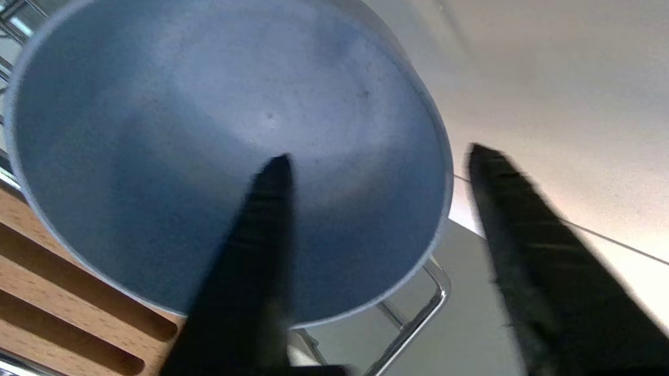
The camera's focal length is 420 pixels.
Q: For this image, is the camera closer to the blue bowl seen at <224, 140> or not, when compared with the spot at <126, 70>?
A) Yes
B) No
A: B
Q: For this image, is the camera closer to the spot at <43, 216> or not, when compared with the spot at <225, 137>?
A) No
B) Yes
A: B
Q: Estimate the distance between the camera and the slotted wooden strip seen at <18, 250>.
A) 3.7 inches
B) 2.5 inches
C) 8.2 inches
D) 5.5 inches
A: D
Q: What's the distance to the spot at <253, 68> from the camera position?
A) 3.1 inches
B) 0.8 inches
C) 1.5 inches
D) 6.4 inches
A: D
Q: depth of the spot at <164, 94>
A) 3.0 inches
B) 6.4 inches
A: B
